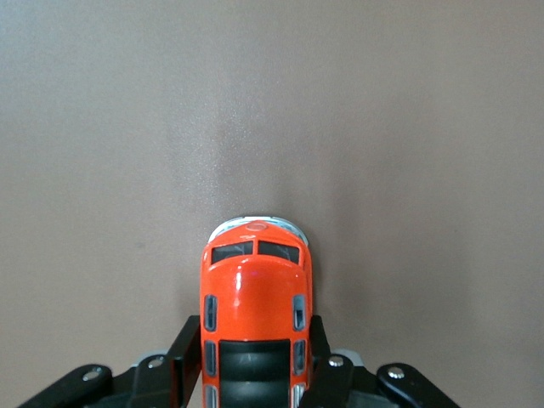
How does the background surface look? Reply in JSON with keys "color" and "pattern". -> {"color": "greyish beige", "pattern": "plain"}
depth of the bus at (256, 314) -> 5.0 inches
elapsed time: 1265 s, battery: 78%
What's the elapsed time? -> The elapsed time is 1265 s.
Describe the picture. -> An orange toy vehicle with a white front edge sits between two black gripper fingers against a plain greyish-beige surface.
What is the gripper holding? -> The gripper is holding an orange toy vehicle between its black fingers.
